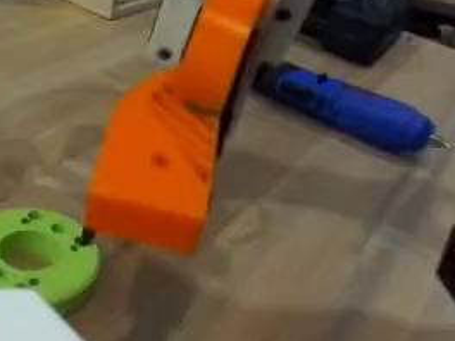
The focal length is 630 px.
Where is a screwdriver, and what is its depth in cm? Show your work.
Location: (364, 114)
Opposite edges: (345, 134), (363, 91)
Apparent span = √((363 - 345)² + (134 - 91)²) = 47 px
Actual span ≈ 4.4 cm
Depth = focal length · actual span / apparent span = 630 · 4.4 / 47 = 59.0 cm
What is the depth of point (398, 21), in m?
0.841
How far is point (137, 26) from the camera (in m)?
0.771
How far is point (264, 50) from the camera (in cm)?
32.1
